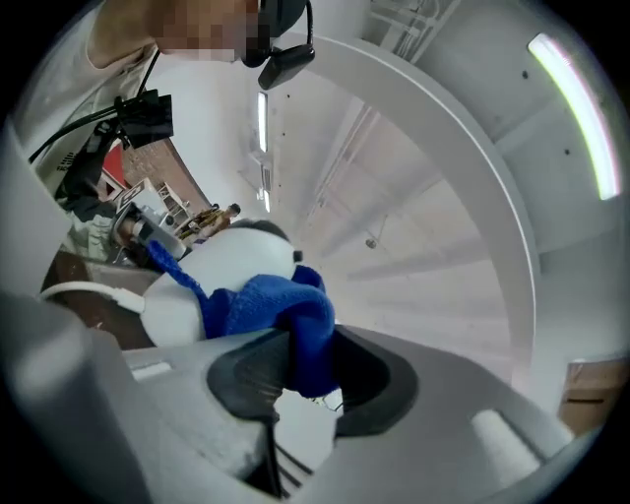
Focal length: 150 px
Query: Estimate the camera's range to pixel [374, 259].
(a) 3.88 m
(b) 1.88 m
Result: (a) 3.88 m
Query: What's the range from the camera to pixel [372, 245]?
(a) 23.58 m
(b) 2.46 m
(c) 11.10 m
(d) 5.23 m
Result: (b) 2.46 m
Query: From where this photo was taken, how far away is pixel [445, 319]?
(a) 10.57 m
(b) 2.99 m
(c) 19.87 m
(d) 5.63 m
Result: (b) 2.99 m
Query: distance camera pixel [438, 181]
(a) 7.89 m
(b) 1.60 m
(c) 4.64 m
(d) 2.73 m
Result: (b) 1.60 m
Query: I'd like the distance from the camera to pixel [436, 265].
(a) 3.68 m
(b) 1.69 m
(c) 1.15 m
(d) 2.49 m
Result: (d) 2.49 m
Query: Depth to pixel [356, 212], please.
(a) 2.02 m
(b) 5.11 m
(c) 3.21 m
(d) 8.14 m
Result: (c) 3.21 m
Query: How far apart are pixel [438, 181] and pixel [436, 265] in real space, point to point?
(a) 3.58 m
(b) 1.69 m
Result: (b) 1.69 m
